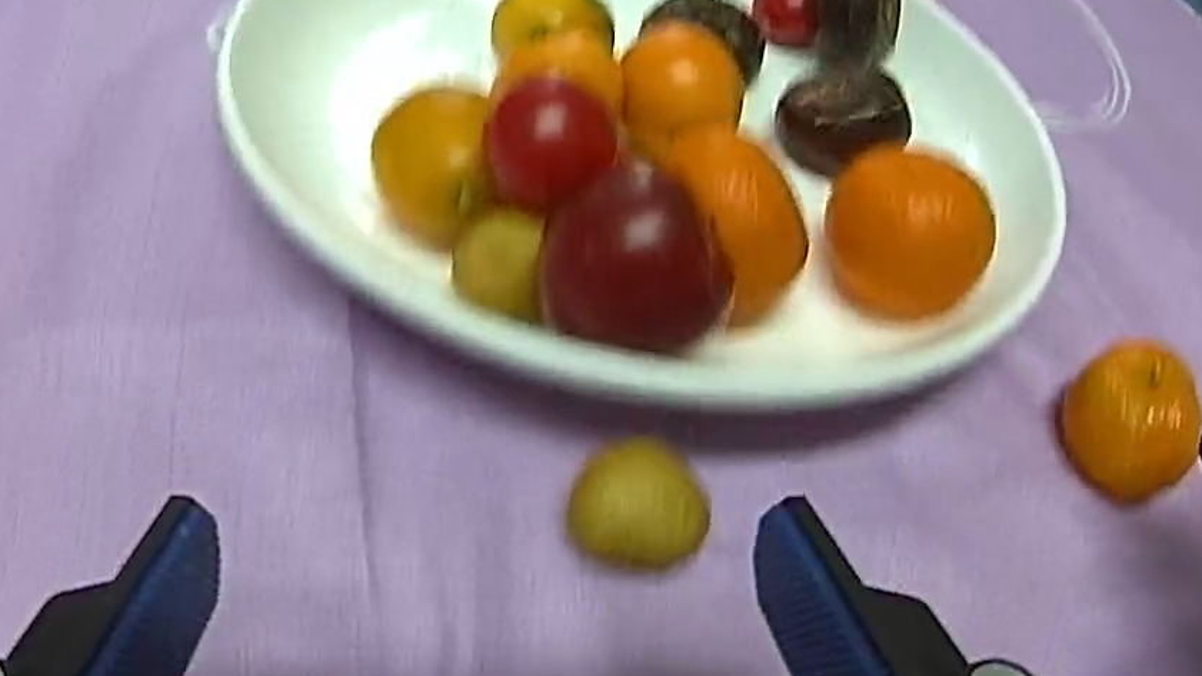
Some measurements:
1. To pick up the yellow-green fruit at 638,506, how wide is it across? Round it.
approx. 3 centimetres
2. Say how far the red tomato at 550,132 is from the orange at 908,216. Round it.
approx. 9 centimetres
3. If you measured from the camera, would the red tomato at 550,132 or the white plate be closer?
the red tomato
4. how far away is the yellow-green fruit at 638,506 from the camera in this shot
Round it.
approx. 16 centimetres
